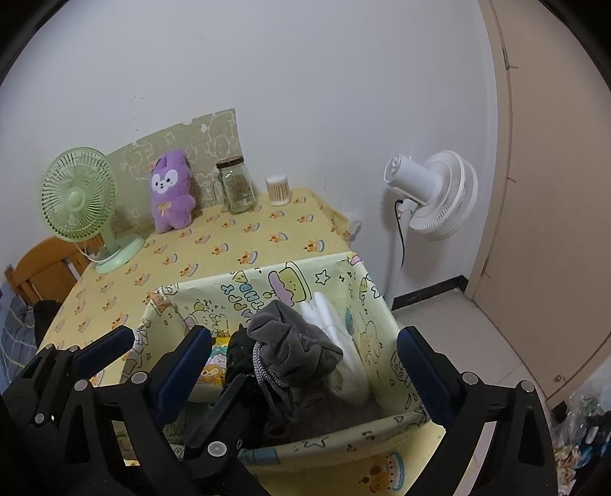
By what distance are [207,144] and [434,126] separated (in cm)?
76.2

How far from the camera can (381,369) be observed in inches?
5.64

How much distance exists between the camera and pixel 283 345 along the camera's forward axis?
0.397 ft

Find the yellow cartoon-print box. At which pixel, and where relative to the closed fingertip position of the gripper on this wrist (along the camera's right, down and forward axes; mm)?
(237, 294), offset (-61, -8, 76)

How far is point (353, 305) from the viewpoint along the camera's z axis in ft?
0.66

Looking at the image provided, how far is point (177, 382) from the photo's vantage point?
72 millimetres

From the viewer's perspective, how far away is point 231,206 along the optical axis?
0.57 metres

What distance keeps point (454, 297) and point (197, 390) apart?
1386mm

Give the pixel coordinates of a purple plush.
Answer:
[170,191]

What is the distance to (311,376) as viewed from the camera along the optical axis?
123 millimetres

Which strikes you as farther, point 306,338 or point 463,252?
point 463,252

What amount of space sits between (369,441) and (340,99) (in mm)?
747

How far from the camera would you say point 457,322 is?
102.7 cm

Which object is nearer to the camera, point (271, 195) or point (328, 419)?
point (328, 419)

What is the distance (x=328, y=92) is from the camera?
54.8 cm

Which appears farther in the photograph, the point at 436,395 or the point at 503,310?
the point at 503,310

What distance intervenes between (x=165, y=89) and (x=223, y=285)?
645 mm

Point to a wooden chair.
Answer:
(42, 267)

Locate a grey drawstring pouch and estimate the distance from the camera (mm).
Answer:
(294, 343), 121 mm

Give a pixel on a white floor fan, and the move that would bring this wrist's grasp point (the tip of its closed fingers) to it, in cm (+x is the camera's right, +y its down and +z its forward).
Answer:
(435, 195), offset (37.0, -22.7, 43.8)

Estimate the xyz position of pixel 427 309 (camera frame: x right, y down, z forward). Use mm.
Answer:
(673, 252, 1139)

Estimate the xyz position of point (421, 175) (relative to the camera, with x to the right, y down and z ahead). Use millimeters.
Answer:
(318, -239, 552)
